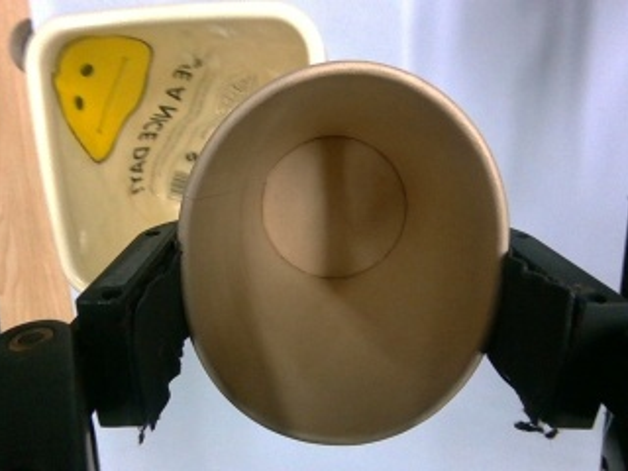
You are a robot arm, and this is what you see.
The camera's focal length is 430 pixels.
Prompt: What is the depth value of the paper cup near (342, 244) in millimetres?
Response: 152 millimetres

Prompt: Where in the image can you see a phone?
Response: can't see any phone

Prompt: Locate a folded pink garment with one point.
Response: not found

